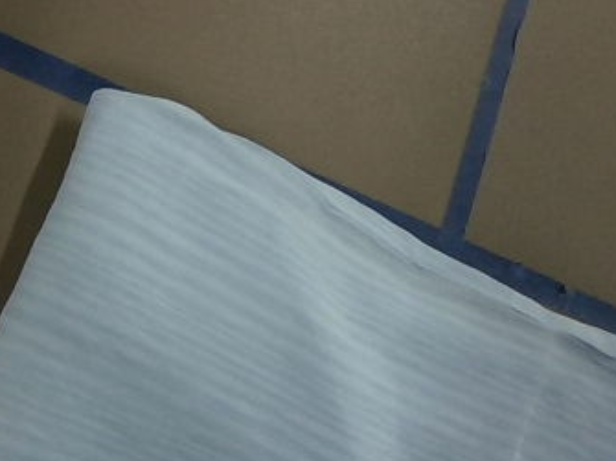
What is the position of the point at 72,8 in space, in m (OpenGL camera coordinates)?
(-0.069, 0.065, -0.243)

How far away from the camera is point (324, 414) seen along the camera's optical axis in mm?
272

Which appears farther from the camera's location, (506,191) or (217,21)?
(506,191)

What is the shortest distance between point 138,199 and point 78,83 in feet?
0.127

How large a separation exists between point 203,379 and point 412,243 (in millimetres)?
85

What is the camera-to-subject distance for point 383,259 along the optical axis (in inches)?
11.28

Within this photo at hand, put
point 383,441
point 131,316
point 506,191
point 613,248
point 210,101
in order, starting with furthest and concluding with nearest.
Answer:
point 613,248 → point 506,191 → point 383,441 → point 210,101 → point 131,316

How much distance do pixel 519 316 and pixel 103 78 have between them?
6.50 inches

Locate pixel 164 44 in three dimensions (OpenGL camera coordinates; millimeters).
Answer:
(-44, 57, -257)

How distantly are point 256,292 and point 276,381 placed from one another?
0.091 ft

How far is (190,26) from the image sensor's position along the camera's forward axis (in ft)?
0.856

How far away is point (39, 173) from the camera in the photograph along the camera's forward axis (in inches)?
9.39

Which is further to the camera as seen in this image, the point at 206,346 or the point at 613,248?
the point at 613,248

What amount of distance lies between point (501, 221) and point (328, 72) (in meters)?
0.083

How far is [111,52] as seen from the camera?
0.817 feet

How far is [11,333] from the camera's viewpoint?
229 mm

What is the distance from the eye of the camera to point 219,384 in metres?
0.256

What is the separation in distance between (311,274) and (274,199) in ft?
0.089

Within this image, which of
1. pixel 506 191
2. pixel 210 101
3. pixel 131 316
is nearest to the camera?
pixel 131 316

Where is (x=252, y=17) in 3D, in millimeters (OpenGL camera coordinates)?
(-18, 68, -270)

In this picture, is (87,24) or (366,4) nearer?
(87,24)

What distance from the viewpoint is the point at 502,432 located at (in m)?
0.305

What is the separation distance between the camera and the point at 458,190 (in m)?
0.303
